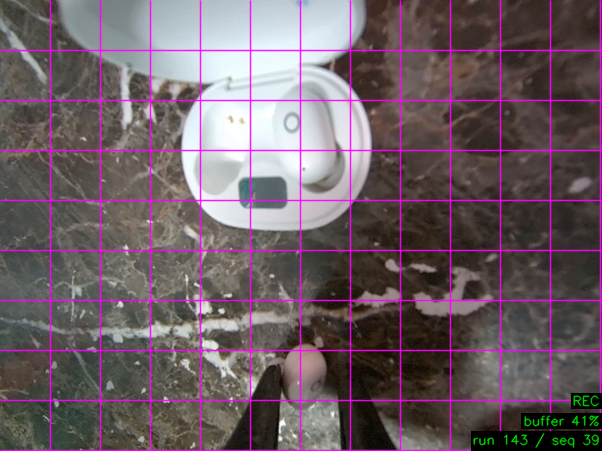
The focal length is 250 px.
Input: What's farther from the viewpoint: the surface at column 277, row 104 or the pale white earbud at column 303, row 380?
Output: the pale white earbud at column 303, row 380
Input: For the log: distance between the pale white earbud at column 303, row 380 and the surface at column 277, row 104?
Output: about 3.3 inches
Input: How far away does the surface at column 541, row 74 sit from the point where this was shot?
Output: about 2.4 inches
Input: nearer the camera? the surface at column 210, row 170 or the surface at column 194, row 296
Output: the surface at column 210, row 170
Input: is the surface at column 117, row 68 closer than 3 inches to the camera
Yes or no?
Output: no
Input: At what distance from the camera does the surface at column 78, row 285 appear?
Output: about 5.8 inches
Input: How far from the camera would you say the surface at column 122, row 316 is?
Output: about 5.4 inches
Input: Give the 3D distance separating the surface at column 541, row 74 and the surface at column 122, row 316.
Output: about 7.5 inches
